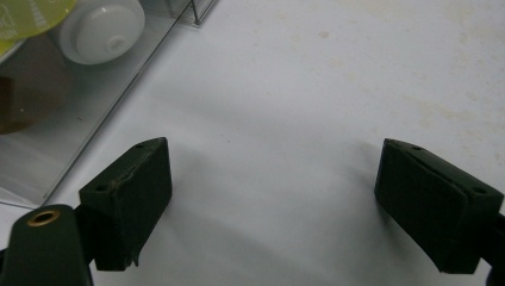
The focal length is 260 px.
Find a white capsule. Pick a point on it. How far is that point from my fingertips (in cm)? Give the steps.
Where the fingertips would meet: pixel (272, 157), depth ≈ 11.2 cm
White capsule: pixel (103, 26), depth ≈ 10.1 cm
Forward = object depth - fingertip depth = 10.1 - 11.2 = -1.1 cm
Right of the fingertips ≈ -6.7 cm
Down from the fingertips ≈ -5.2 cm
Total distance = √(forward² + right² + down²) = √((-1.1)² + (-6.7)² + (-5.2)²) = 8.6 cm
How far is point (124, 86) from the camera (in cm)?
12.3
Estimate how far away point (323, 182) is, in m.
0.10
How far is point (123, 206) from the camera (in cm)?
6.4
